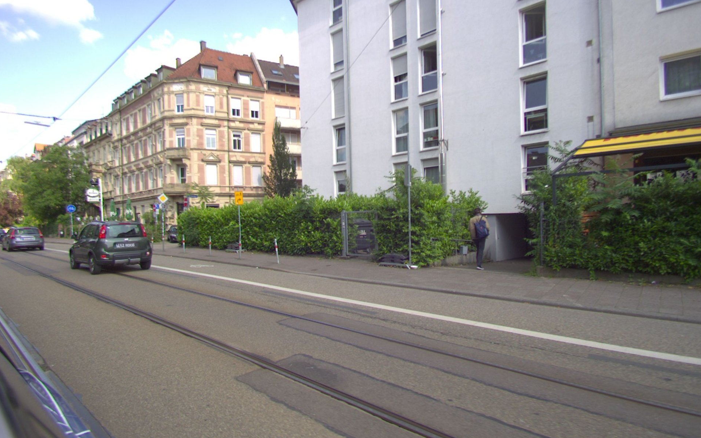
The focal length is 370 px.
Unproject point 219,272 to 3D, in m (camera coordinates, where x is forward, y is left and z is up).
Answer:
(11.86, 4.26, -1.68)

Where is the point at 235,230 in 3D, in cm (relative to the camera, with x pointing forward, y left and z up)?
(1822, 574, -55)

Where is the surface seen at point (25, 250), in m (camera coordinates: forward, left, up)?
(21.34, 19.21, -1.79)

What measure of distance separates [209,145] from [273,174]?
11904mm

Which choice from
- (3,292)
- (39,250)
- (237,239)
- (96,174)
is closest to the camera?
(3,292)

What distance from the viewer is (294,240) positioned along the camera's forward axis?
15.2 meters

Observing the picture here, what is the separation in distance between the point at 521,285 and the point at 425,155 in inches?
412

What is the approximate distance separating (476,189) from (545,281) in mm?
8056

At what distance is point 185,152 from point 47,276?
27626mm

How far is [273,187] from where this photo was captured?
36.2 meters

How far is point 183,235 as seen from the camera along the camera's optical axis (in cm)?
2193

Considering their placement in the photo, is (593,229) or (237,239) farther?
(237,239)

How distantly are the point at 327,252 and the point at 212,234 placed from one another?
877 centimetres

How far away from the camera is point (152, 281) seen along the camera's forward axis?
9.71 metres

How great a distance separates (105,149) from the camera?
50.4 m

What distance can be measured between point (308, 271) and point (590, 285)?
7540 millimetres

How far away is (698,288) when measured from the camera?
24.1 feet

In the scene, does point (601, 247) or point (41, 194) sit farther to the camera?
point (41, 194)

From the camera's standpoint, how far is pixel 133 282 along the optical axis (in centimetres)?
952

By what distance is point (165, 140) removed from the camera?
3729 cm

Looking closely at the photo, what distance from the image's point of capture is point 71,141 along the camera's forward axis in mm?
65803

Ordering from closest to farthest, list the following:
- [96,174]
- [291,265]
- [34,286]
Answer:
1. [34,286]
2. [291,265]
3. [96,174]

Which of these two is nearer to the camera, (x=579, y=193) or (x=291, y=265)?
(x=579, y=193)
